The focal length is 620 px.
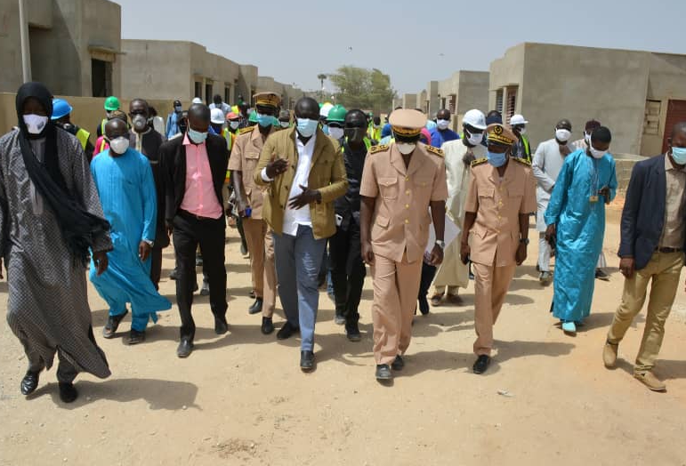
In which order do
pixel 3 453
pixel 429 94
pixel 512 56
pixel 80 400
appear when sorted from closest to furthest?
1. pixel 3 453
2. pixel 80 400
3. pixel 512 56
4. pixel 429 94

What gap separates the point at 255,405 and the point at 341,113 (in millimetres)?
2613

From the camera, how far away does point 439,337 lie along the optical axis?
5.46 meters

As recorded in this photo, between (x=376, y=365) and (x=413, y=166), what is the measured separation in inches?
56.8

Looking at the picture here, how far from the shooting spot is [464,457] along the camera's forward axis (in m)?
3.46

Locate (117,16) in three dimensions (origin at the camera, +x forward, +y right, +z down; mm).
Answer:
(18910, -6772, -6496)

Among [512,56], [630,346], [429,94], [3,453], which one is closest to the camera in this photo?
[3,453]

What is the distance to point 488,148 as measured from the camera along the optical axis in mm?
4609

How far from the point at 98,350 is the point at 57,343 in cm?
26

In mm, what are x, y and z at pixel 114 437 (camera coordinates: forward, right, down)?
(3596, -1310, 1171)

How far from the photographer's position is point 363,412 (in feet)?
13.0

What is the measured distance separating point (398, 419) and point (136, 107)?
4633mm

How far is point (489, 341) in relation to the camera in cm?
467

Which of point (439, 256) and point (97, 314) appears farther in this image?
point (97, 314)

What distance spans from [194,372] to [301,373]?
2.54ft

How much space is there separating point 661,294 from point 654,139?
16.5m

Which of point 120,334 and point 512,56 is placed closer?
point 120,334

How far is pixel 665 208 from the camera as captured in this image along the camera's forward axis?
4280 mm

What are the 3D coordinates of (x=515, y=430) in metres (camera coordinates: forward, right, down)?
(3.75, 1.05, 1.20)

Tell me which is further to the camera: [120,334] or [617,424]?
[120,334]

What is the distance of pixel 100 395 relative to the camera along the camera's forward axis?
4130 mm

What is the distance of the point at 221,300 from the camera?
5.32 metres

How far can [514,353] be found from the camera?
5.07 m
